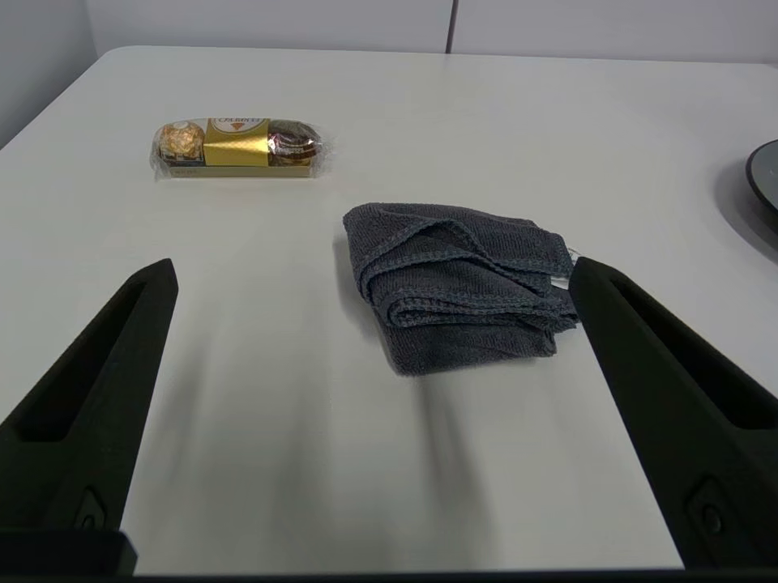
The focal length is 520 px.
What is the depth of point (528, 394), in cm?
23.2
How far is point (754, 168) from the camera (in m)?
0.352
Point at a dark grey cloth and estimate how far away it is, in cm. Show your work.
Pixel: (453, 264)
Edge pixels: (452, 207), (475, 364)
Apparent size = sqrt((475 - 452)**2 + (364 - 207)**2) = 159 px
Actual size ~ 7.6 cm
Distance = focal length * actual size / apparent size = 520 * 7.6 / 159 = 24.9 cm
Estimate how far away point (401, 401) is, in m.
0.228
